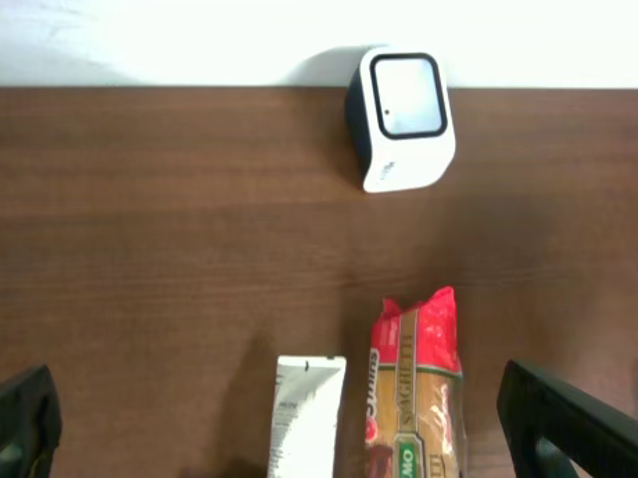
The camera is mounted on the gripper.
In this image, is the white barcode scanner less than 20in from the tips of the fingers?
Yep.
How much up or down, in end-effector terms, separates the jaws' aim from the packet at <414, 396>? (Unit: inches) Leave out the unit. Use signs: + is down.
+7.7
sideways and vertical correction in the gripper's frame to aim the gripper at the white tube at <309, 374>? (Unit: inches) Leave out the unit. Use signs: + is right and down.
(+0.8, +7.1)
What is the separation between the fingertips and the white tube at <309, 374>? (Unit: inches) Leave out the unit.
10.4
